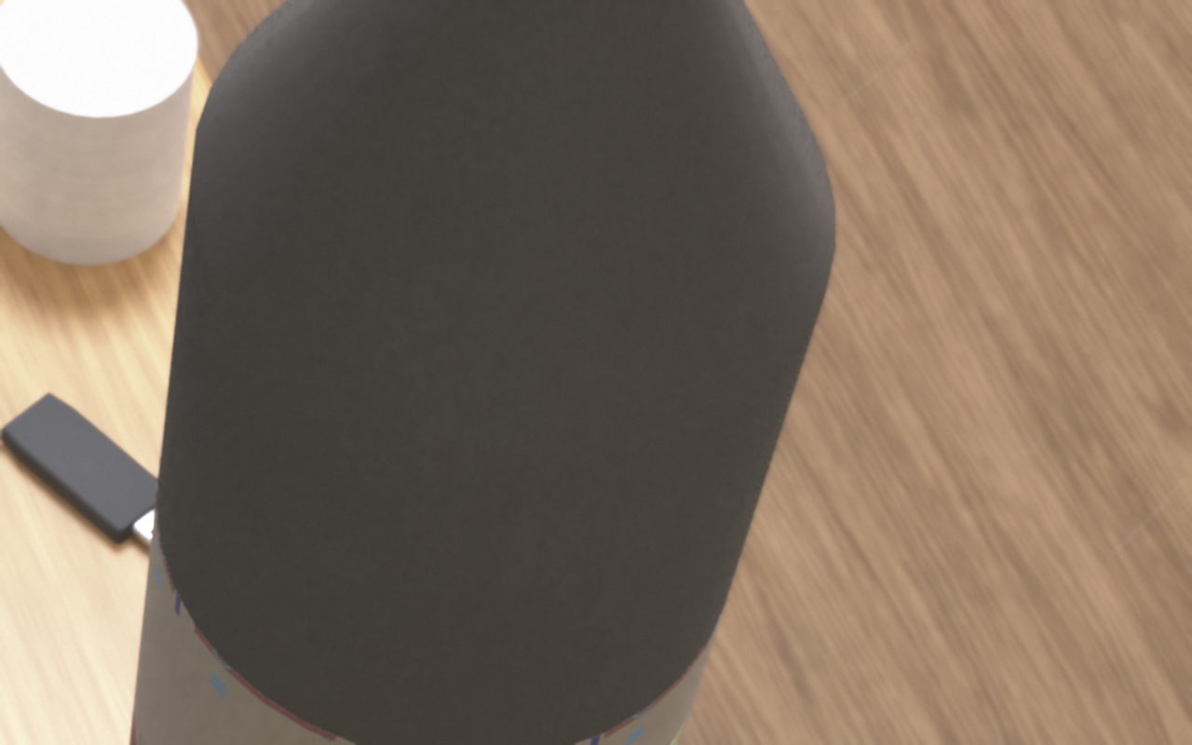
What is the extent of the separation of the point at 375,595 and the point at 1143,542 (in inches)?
56.22

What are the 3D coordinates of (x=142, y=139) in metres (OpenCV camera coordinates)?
(-0.089, -0.046, 0.777)

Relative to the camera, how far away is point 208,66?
2022 millimetres

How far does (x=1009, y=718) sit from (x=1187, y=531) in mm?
152

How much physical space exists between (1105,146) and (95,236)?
1.34m

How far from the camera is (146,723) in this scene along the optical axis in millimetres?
617

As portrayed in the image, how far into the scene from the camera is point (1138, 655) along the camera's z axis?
1891 mm

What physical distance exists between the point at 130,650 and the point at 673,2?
0.985 feet

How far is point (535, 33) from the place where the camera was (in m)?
0.48

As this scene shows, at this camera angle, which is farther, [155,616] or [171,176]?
[171,176]

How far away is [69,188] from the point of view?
0.79m

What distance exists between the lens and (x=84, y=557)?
0.76 m

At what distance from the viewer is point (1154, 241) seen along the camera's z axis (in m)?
2.05

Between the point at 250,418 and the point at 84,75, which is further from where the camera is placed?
the point at 84,75

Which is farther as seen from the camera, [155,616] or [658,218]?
[155,616]

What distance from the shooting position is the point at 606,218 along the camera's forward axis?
1.618 ft

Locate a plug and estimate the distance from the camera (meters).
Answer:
(84, 467), 0.768 meters

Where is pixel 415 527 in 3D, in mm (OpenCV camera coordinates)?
(-24, 21, 521)
